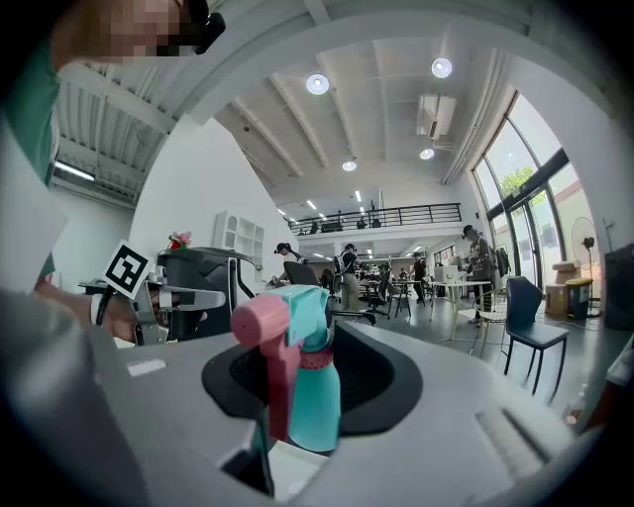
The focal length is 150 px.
> Report the depth difference of the spot at pixel (369, 168) with respect to the spot at pixel (259, 146).
around 82 centimetres
> Report the depth difference of the spot at pixel (184, 194) with respect to the spot at pixel (439, 343).
around 32 centimetres
> Report the depth difference of the spot at pixel (226, 172) with respect to the spot at pixel (179, 227).
around 71 centimetres
> What depth does the camera see the spot at pixel (269, 233) at?
around 332 centimetres
> How far is the spot at pixel (269, 233) to the spot at pixel (179, 227)?
around 190 centimetres
> What's the spatial distance between the spot at pixel (259, 146) and the spot at pixel (369, 168)?
around 437 centimetres
